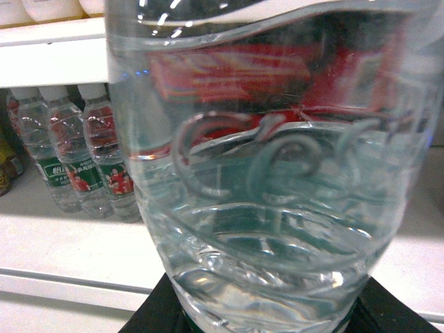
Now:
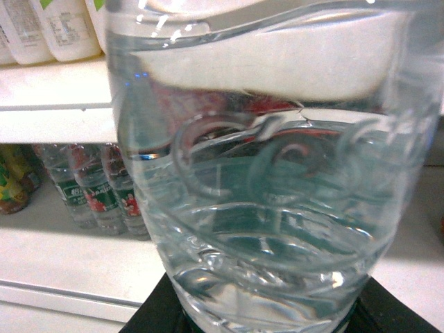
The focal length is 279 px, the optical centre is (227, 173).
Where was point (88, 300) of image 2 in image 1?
[69, 283]
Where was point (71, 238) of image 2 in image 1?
[53, 222]
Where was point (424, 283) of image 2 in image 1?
[430, 259]
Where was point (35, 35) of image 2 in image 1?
out of view
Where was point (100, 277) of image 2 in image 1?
[83, 259]
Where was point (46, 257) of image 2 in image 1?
[26, 241]
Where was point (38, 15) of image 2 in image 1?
out of view
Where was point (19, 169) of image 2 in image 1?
[1, 153]
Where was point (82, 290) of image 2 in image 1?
[63, 273]
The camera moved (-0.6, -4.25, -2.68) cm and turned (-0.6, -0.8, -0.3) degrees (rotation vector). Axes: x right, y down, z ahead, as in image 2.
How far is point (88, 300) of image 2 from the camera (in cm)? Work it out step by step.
Same point in image 1: (69, 283)
Lens distortion: small
With the camera's turn undone = (69, 283) rotated by (0.6, 0.8, 0.3) degrees = (74, 278)
Shift in y = 278 - 300 = -22 px
Pixels from centre = 278 - 173 = 105 px
Depth = (focal length × move down - pixels from centre × move ahead) / shift = (279 × (-4.25) - 105 × (-2.68)) / (-22) = (-1185.75 - (-281.4)) / (-22) = -904.35 / (-22) = 41.1 cm
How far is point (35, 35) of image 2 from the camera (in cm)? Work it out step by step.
Same point in image 1: out of view, so can't triangulate
Estimated depth ≈ 36.8 cm
